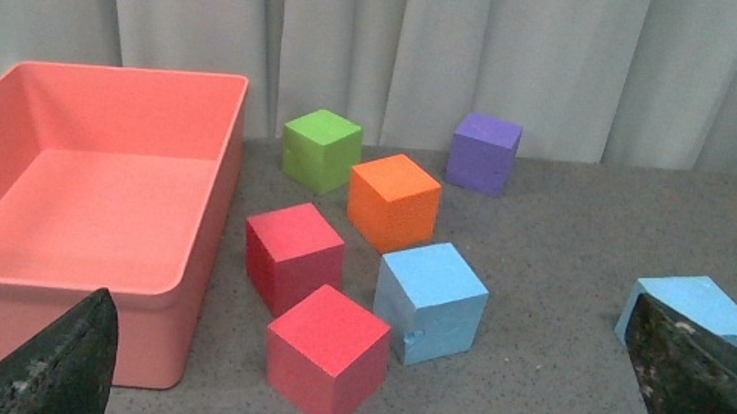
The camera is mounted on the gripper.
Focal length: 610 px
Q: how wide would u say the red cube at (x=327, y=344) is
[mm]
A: ~81mm
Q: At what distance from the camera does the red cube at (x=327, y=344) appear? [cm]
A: ~39cm
